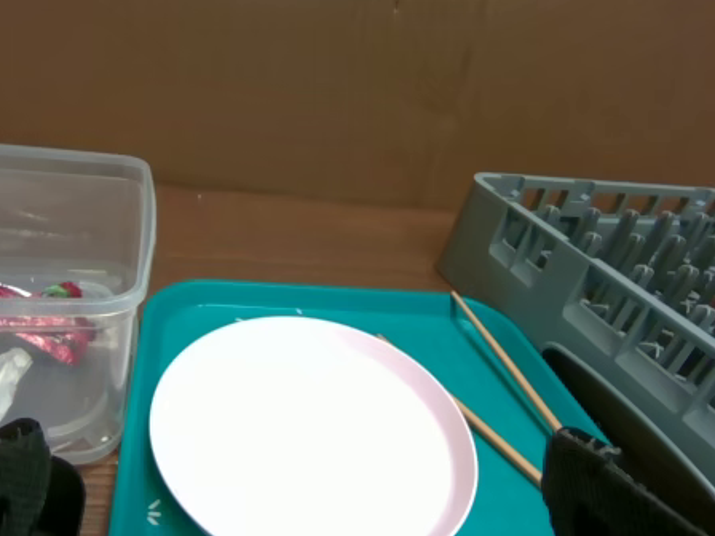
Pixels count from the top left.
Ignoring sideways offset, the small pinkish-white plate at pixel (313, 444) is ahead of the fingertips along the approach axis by 15.4 centimetres.
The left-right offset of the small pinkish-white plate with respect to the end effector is 0.9 centimetres to the right.
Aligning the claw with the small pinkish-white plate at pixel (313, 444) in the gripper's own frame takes 0.9 centimetres to the right and 15.5 centimetres down.
